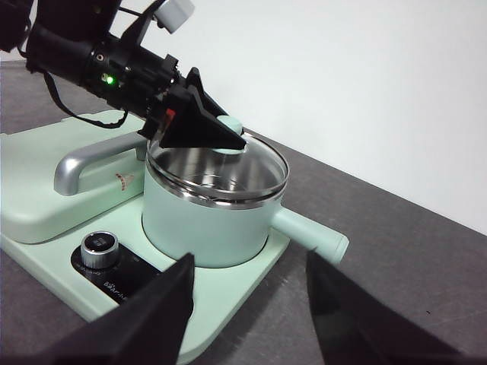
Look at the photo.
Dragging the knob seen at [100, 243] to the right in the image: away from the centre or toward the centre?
toward the centre
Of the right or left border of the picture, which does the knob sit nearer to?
left
